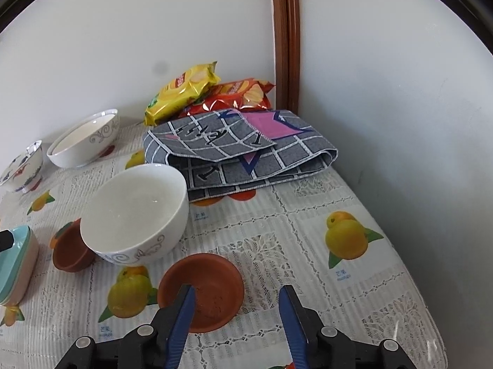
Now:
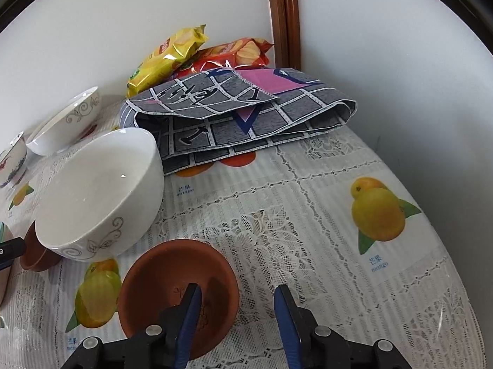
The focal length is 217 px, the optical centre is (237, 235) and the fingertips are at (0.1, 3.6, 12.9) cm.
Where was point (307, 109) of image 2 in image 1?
[298, 156]
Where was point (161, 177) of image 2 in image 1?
[188, 207]
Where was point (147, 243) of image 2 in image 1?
[172, 255]
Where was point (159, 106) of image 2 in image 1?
[179, 143]
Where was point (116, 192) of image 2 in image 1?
[153, 214]
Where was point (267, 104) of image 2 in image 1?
[267, 149]
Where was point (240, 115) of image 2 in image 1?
[245, 158]
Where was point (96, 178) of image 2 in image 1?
[132, 200]
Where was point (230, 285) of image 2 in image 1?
[237, 286]
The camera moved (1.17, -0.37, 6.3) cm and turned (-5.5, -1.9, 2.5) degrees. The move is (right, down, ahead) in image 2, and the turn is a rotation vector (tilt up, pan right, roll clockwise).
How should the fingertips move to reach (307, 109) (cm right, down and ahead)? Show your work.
Match in image 1: (298, 156)
Lens distortion: too large to triangulate
Depth by eye: about 17.8 cm
Right of the camera: about 6.9 cm
Down from the camera: about -12.3 cm
From the fingertips = (right, down, depth) - fingertips = (6.9, -12.3, 17.8) - (0.1, 3.6, 12.9) = (6.8, -15.9, 4.9) cm
Would closing now pinch that exact spot? no
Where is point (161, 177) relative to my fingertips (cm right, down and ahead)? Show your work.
Match in image 1: (188, 207)
Lens distortion: too large to triangulate
Depth by eye: about 14.5 cm
Right of the camera: about -5.4 cm
Down from the camera: about -4.1 cm
From the fingertips = (right, down, depth) - fingertips = (-5.4, -4.1, 14.5) - (0.1, 3.6, 12.9) = (-5.5, -7.7, 1.6) cm
Would closing now pinch that exact spot? no
